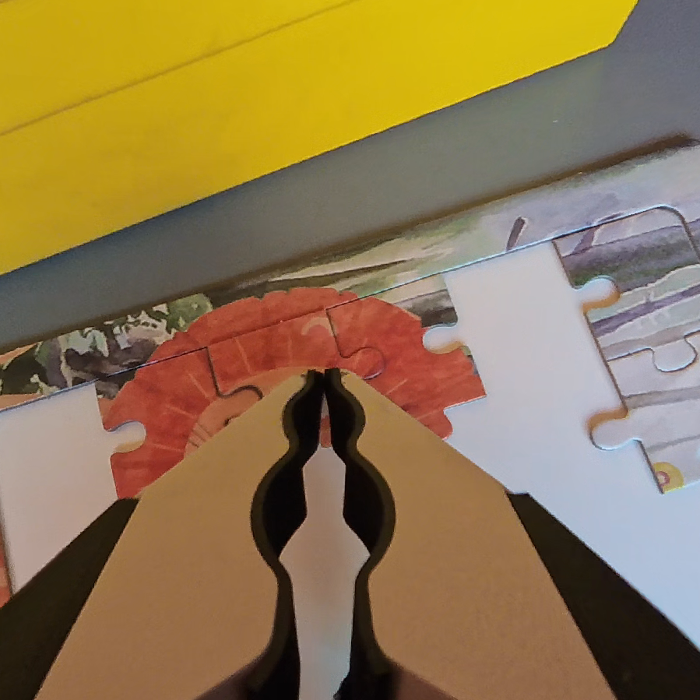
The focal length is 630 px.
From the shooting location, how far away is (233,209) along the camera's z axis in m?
0.174

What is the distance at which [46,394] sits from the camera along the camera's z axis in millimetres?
161

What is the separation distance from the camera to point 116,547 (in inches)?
3.26

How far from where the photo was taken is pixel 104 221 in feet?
0.531

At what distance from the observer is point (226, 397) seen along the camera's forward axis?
0.158 meters

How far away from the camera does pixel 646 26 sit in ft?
0.613

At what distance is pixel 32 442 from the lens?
0.157 meters

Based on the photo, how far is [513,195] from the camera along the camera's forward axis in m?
0.173

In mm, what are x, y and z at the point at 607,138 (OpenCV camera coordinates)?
(67, -54, 177)

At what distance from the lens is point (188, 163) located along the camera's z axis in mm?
152
